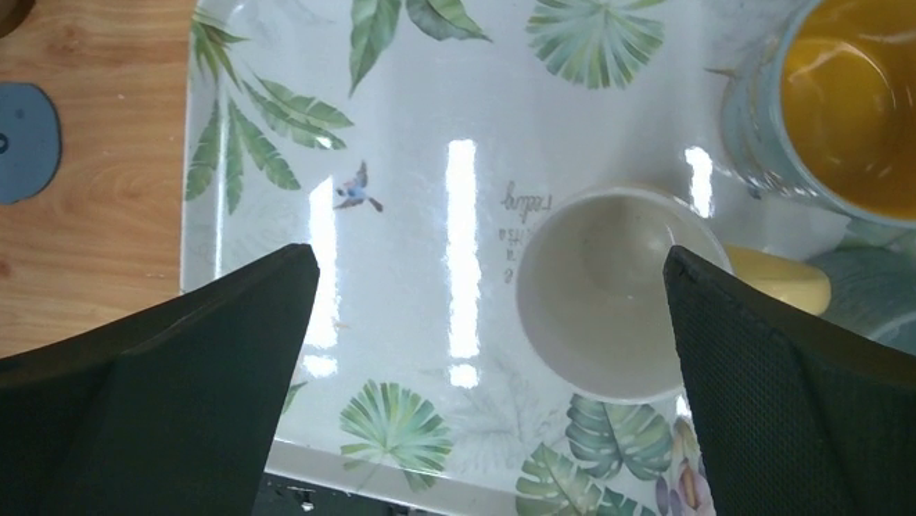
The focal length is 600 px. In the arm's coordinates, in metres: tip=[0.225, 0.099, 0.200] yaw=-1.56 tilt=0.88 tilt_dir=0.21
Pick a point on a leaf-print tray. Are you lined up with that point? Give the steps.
Leaf-print tray: at (341, 31)
Spot straight below the gripper: (538, 230)
Offset right in the picture ≈ -0.136 m
Offset up in the picture ≈ 0.103 m
Picture right, in the arm's axes = (cos(yaw), sin(yaw)) = (cos(-1.56), sin(-1.56)) = (0.011, -1.000)
Picture up, in the arm's axes = (-sin(yaw), cos(yaw)) = (1.000, 0.011)
Move = offset right · picture right + offset up · picture up = -0.136 · (0.011, -1.000) + 0.103 · (1.000, 0.011) = (0.102, 0.137) m
Target = tip + move = (0.225, 0.099) + (0.102, 0.137) = (0.327, 0.236) m
Distance to move = √(0.102² + 0.137²) = 0.171 m
Lined up (within 0.02 m)? 0.171 ≥ 0.02, so no
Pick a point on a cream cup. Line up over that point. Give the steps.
Cream cup: at (604, 296)
Spot straight below the gripper: (538, 230)
Offset right in the picture ≈ 0.022 m
Offset up in the picture ≈ -0.031 m
Picture right, in the arm's axes = (cos(yaw), sin(yaw)) = (cos(-1.56), sin(-1.56)) = (0.011, -1.000)
Picture up, in the arm's axes = (-sin(yaw), cos(yaw)) = (1.000, 0.011)
Move = offset right · picture right + offset up · picture up = 0.022 · (0.011, -1.000) + (-0.031) · (1.000, 0.011) = (-0.031, -0.022) m
Target = tip + move = (0.225, 0.099) + (-0.031, -0.022) = (0.194, 0.077) m
Distance to move = √((-0.031)² + (-0.022)²) = 0.038 m
Lined up before the move (within 0.02 m)? 0.038 ≥ 0.02, so no
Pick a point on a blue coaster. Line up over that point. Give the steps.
Blue coaster: at (11, 139)
Spot straight below the gripper: (538, 230)
Offset right in the picture ≈ -0.392 m
Offset up in the picture ≈ 0.043 m
Picture right, in the arm's axes = (cos(yaw), sin(yaw)) = (cos(-1.56), sin(-1.56)) = (0.011, -1.000)
Picture up, in the arm's axes = (-sin(yaw), cos(yaw)) = (1.000, 0.011)
Move = offset right · picture right + offset up · picture up = -0.392 · (0.011, -1.000) + 0.043 · (1.000, 0.011) = (0.039, 0.392) m
Target = tip + move = (0.225, 0.099) + (0.039, 0.392) = (0.264, 0.491) m
Distance to move = √(0.039² + 0.392²) = 0.394 m
Lined up before the move (within 0.02 m)? 0.394 ≥ 0.02, so no
